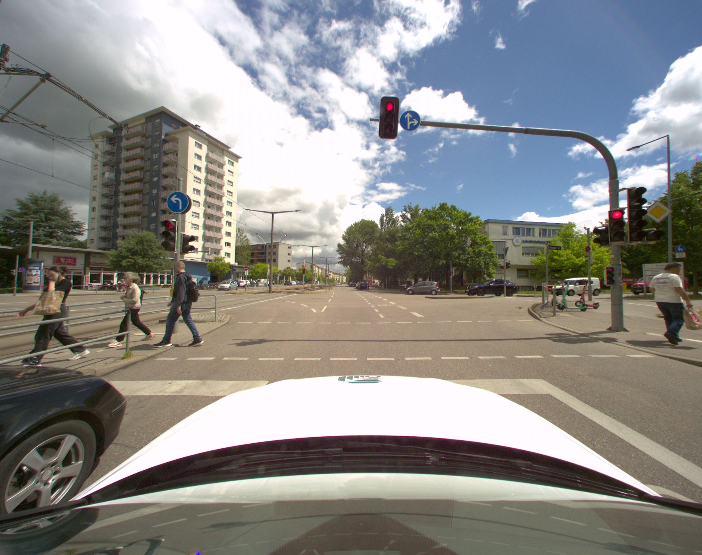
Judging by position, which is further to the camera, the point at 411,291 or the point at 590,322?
the point at 411,291

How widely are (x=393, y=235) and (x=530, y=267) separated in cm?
2256

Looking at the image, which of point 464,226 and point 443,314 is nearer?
point 443,314

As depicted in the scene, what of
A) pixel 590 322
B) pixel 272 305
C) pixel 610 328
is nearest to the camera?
pixel 610 328

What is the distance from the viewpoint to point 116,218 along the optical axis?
67.0 meters

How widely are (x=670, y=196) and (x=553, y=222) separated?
2697cm

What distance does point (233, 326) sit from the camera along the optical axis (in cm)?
853

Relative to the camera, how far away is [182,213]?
287 inches

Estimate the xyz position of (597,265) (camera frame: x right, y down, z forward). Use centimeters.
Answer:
(3049, -131, 3317)

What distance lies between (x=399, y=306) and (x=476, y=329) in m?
7.19

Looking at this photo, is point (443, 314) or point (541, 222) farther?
point (541, 222)

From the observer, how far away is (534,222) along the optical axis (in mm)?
40380

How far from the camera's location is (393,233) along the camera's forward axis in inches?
1867

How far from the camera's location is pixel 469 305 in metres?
14.3

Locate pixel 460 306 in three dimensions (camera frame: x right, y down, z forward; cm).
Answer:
(560, 161, 1411)

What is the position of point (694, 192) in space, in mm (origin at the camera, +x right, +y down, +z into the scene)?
(20710, -5046, 16061)

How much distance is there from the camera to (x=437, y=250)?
111 ft

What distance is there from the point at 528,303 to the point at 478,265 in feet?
60.3

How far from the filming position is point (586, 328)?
716 cm

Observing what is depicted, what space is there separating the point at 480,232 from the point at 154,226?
6914cm

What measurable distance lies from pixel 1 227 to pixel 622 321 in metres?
15.4

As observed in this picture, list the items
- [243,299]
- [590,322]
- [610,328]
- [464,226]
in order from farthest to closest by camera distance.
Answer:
1. [464,226]
2. [243,299]
3. [590,322]
4. [610,328]

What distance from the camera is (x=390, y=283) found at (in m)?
47.7
